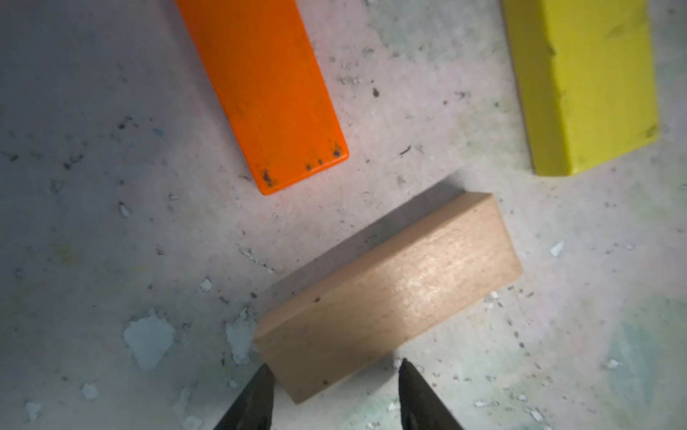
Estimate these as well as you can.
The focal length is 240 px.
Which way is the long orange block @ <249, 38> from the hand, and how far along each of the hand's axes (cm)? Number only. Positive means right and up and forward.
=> -2.2, 10.1, 1.3
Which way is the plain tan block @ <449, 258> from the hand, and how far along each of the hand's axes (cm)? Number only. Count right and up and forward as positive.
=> 4.1, 4.0, 1.1
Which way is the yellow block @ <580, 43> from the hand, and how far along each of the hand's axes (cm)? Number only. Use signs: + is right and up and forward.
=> 7.0, 10.1, 2.2
